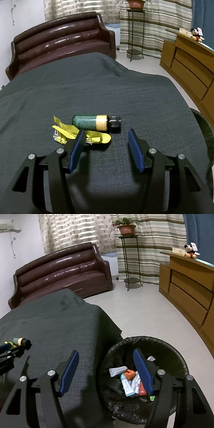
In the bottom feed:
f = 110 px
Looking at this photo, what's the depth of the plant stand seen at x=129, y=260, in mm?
I'd say 1679 millimeters.
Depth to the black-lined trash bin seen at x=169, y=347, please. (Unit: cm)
Somewhere near 26.0 centimeters.
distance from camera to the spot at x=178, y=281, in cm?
Estimated at 93.5 centimeters.
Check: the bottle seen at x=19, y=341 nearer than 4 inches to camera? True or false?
false
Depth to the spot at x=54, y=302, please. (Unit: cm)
Approximately 41.3 centimeters.
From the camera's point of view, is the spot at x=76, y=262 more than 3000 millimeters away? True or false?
false
